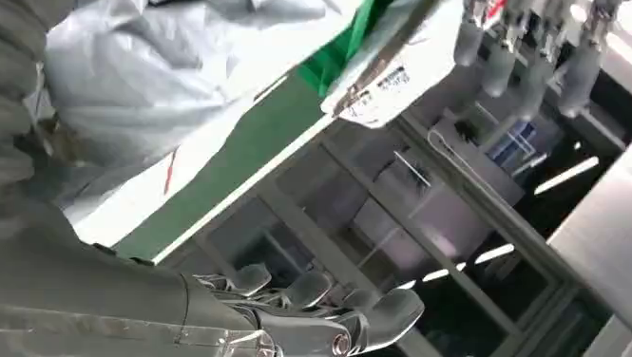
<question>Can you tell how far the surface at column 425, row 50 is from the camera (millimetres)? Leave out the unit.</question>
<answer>395</answer>
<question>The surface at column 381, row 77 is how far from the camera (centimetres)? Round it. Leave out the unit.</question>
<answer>40</answer>
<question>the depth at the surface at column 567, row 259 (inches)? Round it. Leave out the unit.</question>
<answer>103</answer>
